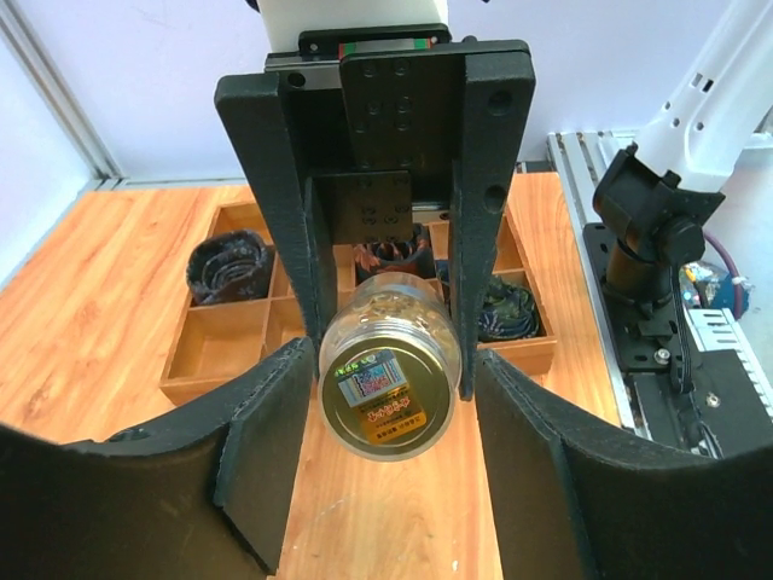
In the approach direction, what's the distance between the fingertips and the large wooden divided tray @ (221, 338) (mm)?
194 mm
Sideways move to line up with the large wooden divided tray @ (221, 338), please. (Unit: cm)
Left by 18 cm
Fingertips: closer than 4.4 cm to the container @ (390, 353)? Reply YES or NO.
YES
